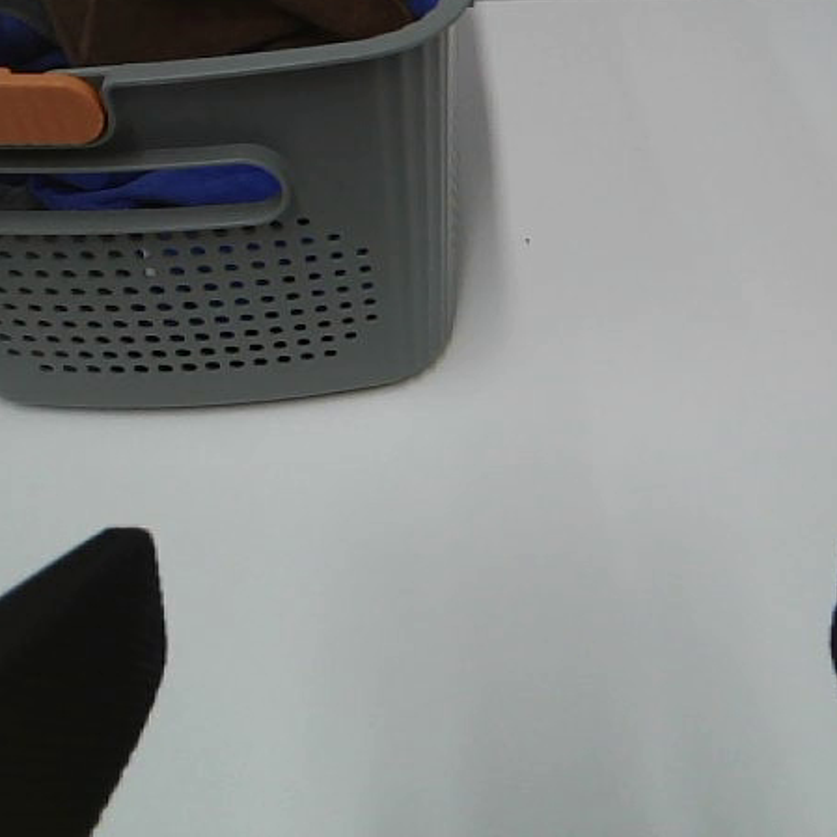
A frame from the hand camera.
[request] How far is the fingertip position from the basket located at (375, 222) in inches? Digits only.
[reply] 10.3
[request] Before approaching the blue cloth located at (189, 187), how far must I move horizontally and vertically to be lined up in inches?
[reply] left 4.4 / up 0.3
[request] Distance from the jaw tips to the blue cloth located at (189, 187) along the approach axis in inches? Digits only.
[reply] 9.6
